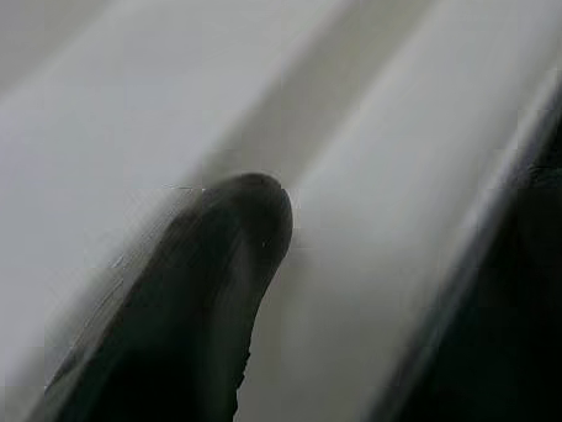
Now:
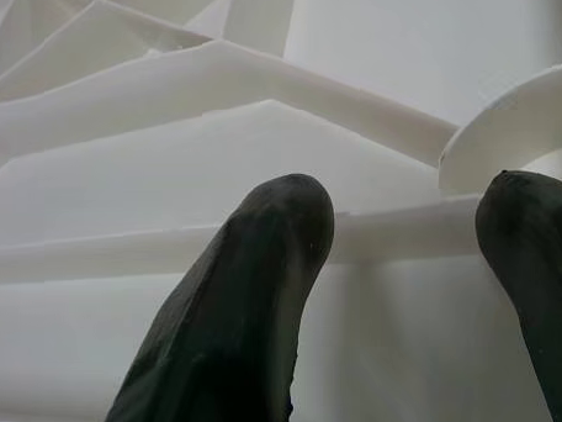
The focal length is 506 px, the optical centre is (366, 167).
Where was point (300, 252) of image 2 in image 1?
on the gripper
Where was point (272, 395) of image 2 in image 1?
on the gripper
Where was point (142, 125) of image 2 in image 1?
out of view
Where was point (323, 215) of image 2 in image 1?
on the gripper
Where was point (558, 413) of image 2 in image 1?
on the gripper
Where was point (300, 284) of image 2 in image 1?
on the gripper
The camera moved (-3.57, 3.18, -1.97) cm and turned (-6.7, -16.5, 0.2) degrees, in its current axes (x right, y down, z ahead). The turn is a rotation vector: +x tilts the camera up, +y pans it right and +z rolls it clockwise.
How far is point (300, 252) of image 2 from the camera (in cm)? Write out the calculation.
Match in image 1: it moves with the camera, so can't triangulate
Depth ≈ 8.2 cm
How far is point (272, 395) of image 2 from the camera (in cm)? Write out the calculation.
Match in image 1: it moves with the camera, so can't triangulate
Depth ≈ 6.4 cm
